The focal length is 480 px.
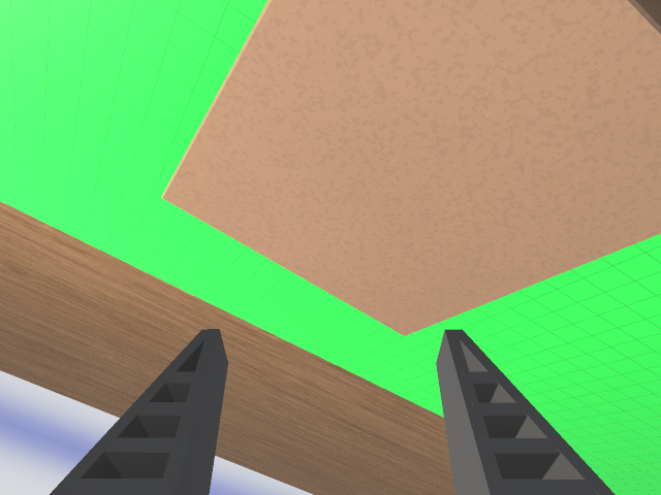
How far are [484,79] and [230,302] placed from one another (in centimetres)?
22.9

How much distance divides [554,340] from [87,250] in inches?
72.27

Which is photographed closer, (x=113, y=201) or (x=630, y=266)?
(x=630, y=266)

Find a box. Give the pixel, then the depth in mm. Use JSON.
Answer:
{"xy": [434, 146], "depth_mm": 147}

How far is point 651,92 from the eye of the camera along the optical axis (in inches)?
4.61

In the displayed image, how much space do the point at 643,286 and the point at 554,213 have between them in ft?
0.262

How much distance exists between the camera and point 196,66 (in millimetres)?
171

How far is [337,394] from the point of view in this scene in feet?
7.549

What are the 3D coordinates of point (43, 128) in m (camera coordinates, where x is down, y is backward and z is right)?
(-0.055, -0.221, -0.132)

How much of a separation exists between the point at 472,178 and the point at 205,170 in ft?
0.321

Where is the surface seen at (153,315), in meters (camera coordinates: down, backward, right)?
(0.297, -2.108, -0.777)

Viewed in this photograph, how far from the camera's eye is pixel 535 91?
124mm

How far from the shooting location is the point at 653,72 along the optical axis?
4.46 inches

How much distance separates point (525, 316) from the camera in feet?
0.789

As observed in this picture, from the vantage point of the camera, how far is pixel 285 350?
80.32 inches

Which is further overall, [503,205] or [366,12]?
[503,205]

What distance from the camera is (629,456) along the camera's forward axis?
0.343 meters

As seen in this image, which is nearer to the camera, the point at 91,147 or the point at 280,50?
the point at 280,50
